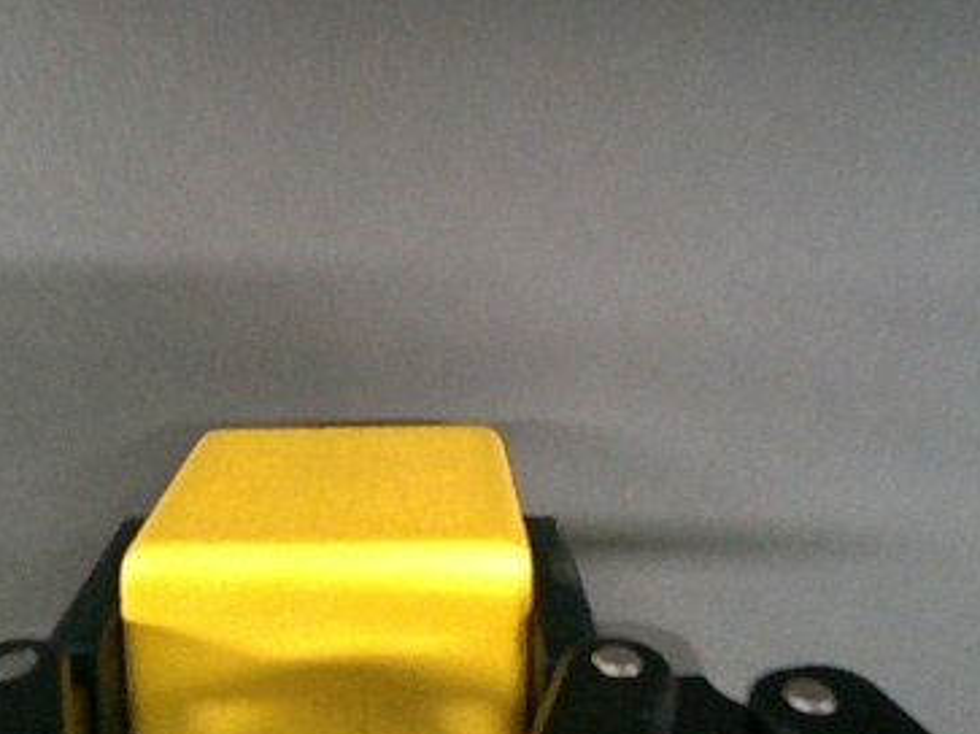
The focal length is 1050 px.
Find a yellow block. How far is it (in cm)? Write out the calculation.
Location: (322, 578)
Opposite edges: (128, 643), (525, 643)
Apparent size = 525 − 128 = 397 px
Real size ≈ 4.8 cm
Distance from the camera = focal length × real size / apparent size = 1050 × 4.8 / 397 = 12.7 cm
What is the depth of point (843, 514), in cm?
19.2
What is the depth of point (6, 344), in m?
0.192
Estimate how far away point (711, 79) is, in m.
0.189
